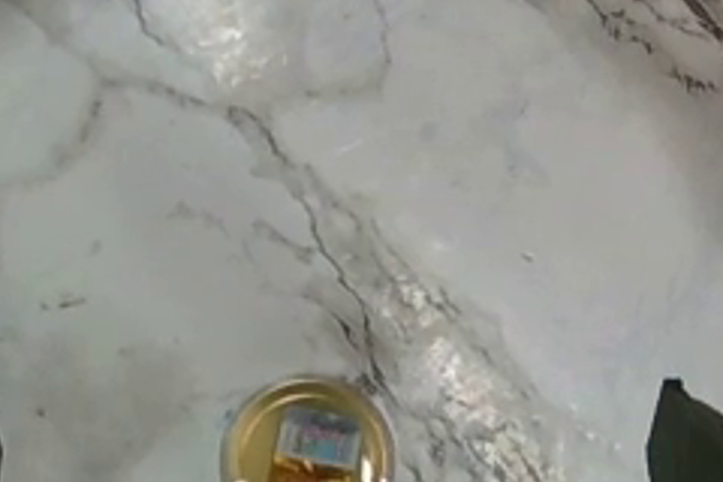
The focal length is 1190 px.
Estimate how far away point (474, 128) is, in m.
0.284
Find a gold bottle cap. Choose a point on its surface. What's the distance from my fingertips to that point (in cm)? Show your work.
Where the fingertips would meet: at (318, 434), depth ≈ 14.9 cm
Gold bottle cap: at (308, 459), depth ≈ 26.4 cm
Forward = object depth − fingertip depth = 26.4 − 14.9 = 11.5 cm
Right of the fingertips ≈ -0.7 cm
Down from the fingertips ≈ 2.1 cm
Straight-line distance = √(forward² + right² + down²) = √(11.5² + (-0.7)² + 2.1²) = 11.7 cm
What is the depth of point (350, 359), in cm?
28.1
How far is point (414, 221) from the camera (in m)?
0.283
